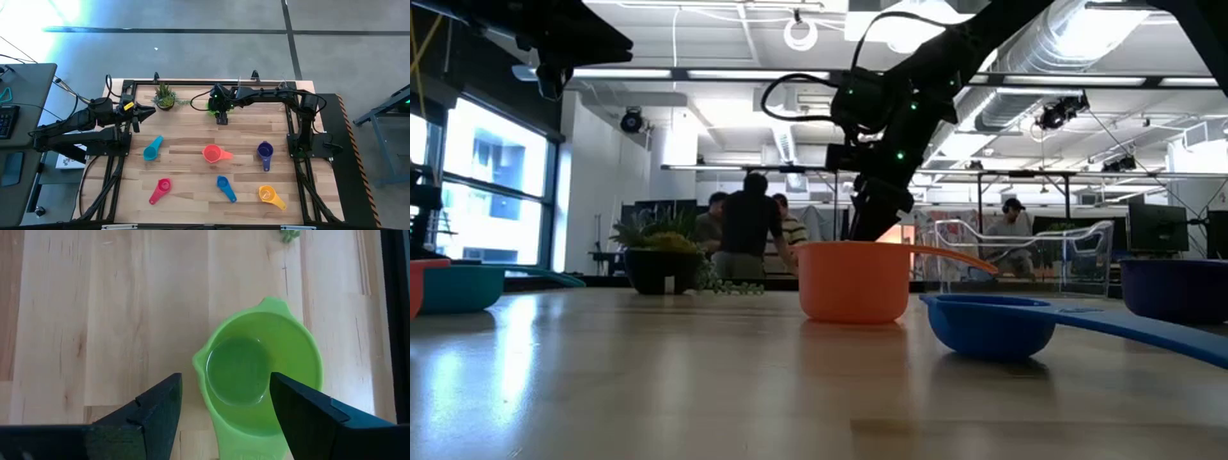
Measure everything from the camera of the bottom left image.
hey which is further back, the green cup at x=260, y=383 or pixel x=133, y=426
My answer is the green cup at x=260, y=383.
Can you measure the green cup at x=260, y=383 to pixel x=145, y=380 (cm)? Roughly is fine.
It's about 9 centimeters.
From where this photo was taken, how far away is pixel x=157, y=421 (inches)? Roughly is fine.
Pixel x=157, y=421 sits about 3 inches away.
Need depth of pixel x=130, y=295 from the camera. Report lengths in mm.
Approximately 159 millimeters.
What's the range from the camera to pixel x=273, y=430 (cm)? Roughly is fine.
It's 13 centimeters away.
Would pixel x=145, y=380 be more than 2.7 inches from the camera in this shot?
yes
